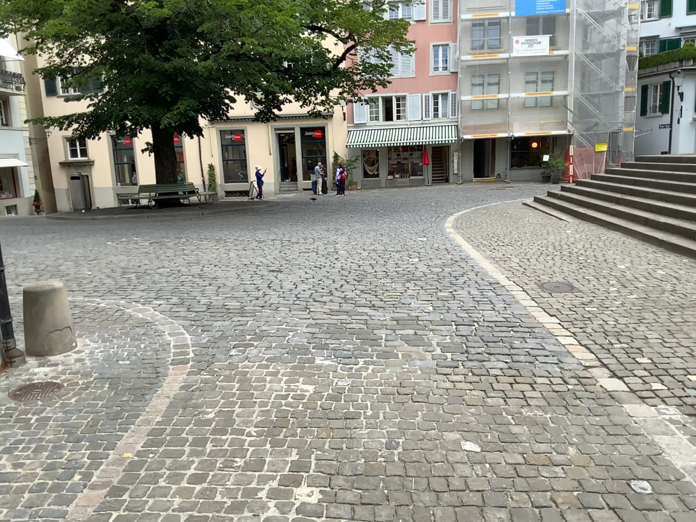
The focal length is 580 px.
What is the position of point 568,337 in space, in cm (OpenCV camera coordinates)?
(172, 58, 440)

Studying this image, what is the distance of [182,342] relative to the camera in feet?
13.9

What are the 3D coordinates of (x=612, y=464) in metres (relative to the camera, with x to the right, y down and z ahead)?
(1.21, 0.92, 2.60)

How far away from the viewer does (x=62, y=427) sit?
9.63ft

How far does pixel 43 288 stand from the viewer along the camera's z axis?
3.89 metres

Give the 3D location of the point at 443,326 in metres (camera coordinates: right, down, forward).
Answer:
(0.83, 0.53, 4.73)

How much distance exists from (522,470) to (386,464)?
60 cm

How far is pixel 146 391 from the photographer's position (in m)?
3.39

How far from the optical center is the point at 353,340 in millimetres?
4375

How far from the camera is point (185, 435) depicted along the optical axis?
114 inches

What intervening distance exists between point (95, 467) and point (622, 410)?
106 inches

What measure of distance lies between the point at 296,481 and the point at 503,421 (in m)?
1.19

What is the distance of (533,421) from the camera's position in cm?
304

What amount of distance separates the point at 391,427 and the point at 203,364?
1.45 m

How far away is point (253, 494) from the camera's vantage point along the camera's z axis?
2.38 metres

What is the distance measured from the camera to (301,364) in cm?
385

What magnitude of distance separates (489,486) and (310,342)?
208cm
